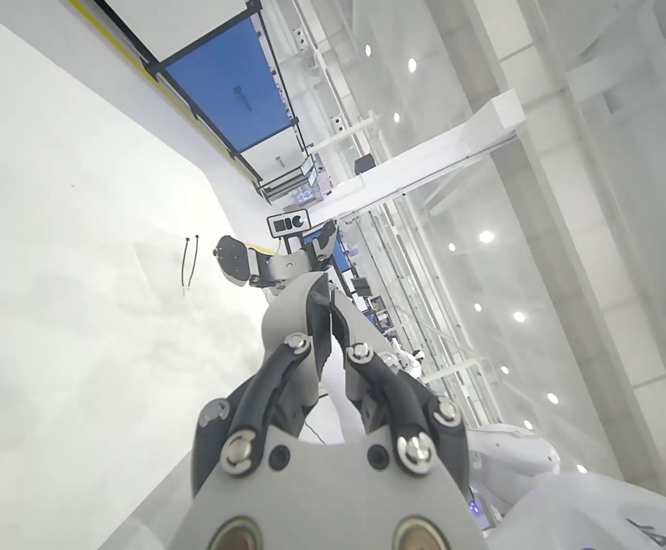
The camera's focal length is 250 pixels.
Tell me if the table at pixel (78,207) is nearer to the camera than 0.6 metres.

yes

Let me know the depth of the spot at (270,85).

2.29 metres

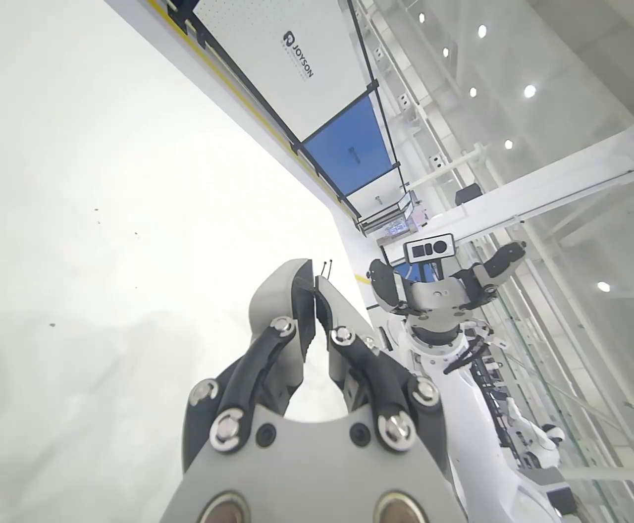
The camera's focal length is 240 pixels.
Tell me if the spot at (443,247) is nearer to the camera than 0.1 metres.

no

Let me know the depth of the spot at (292,124).

2.13 metres

